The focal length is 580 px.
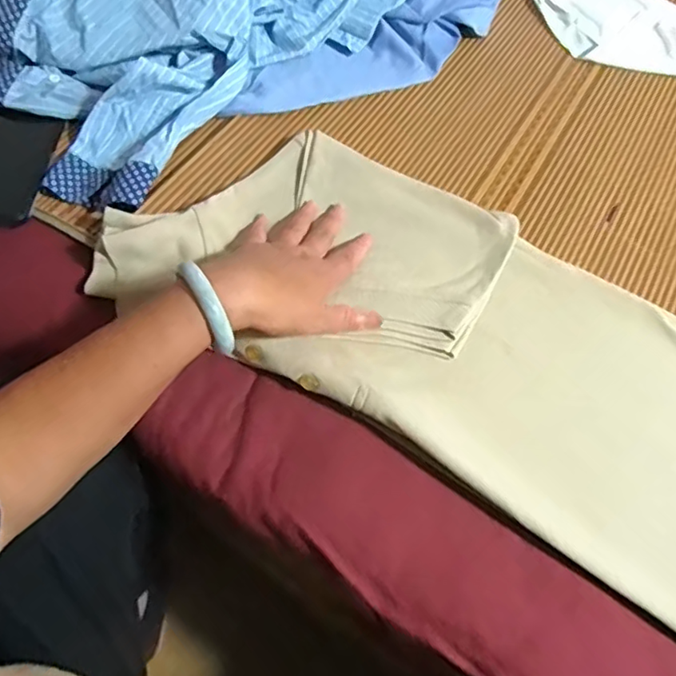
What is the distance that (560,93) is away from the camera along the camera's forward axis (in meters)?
0.635

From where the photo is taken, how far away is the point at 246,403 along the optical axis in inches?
18.69

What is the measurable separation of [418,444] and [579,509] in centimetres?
12.1

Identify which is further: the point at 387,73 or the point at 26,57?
the point at 387,73

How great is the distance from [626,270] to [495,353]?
6.54 inches

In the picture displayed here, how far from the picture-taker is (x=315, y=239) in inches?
20.07

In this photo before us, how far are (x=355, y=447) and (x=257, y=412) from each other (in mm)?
82

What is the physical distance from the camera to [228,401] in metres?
0.475

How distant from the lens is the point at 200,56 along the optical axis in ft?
1.897

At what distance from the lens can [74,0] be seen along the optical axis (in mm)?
547

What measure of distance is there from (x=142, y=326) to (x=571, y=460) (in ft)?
1.076

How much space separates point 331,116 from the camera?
59.2cm

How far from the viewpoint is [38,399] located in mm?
377

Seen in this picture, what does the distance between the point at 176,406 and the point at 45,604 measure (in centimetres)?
15.4

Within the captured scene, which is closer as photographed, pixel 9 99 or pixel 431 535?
pixel 431 535

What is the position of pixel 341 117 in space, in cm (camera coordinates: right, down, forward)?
(0.3, -23.7, 59.4)

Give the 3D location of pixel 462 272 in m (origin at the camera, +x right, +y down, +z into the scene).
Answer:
(0.109, -0.061, 0.515)

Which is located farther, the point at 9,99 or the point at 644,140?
the point at 644,140

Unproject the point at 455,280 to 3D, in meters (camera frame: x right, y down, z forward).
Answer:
(0.102, -0.053, 0.511)

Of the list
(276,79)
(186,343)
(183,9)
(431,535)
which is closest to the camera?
(186,343)

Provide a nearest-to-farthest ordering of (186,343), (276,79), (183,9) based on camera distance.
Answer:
1. (186,343)
2. (183,9)
3. (276,79)

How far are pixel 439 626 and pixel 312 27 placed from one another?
0.597 metres

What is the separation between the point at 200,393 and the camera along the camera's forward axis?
478 mm
